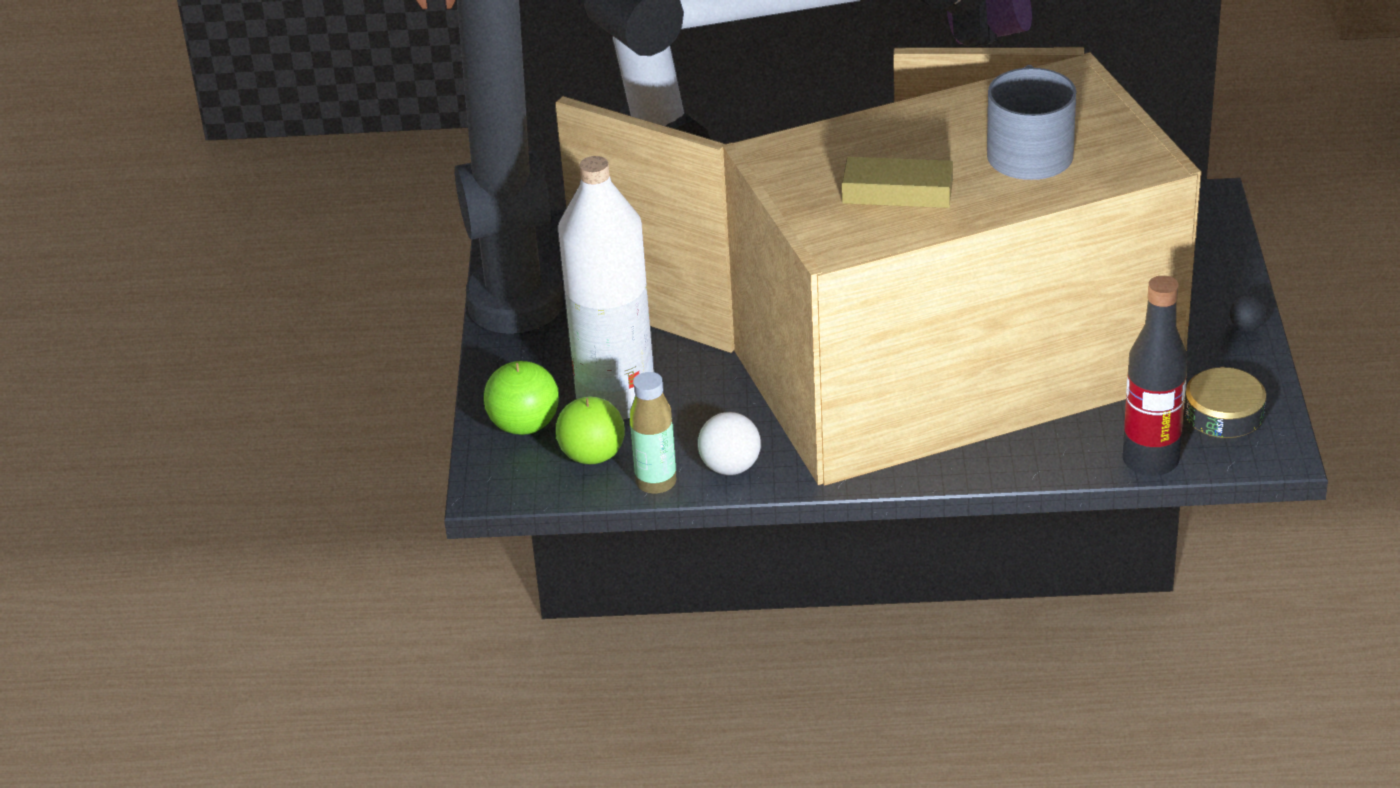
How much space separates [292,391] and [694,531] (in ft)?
2.977

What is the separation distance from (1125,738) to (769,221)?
1.346 meters

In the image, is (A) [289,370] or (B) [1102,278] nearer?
(B) [1102,278]

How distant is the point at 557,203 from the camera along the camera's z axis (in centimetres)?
357.2

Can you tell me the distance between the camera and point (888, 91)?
3.465m

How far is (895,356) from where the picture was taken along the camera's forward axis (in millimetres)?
2778

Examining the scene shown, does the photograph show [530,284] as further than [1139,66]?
No

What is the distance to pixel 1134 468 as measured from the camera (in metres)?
2.841

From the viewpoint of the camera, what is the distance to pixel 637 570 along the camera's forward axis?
3.996 metres

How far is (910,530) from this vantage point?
3950 mm

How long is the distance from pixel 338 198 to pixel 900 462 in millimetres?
2296

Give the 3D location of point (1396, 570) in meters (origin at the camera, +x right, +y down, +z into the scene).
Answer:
(1.049, 0.266, 4.044)

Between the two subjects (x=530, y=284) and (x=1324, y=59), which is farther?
(x=1324, y=59)

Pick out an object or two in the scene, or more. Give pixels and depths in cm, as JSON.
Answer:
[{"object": "mug", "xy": [1031, 123], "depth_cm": 274.1}, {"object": "bottle", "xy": [605, 289], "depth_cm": 283.9}]

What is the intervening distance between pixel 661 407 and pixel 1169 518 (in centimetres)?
136.8

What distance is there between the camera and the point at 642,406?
9.154 ft

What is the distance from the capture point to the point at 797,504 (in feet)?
9.295

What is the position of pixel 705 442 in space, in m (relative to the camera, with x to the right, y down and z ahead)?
(0.006, 0.051, 2.840)
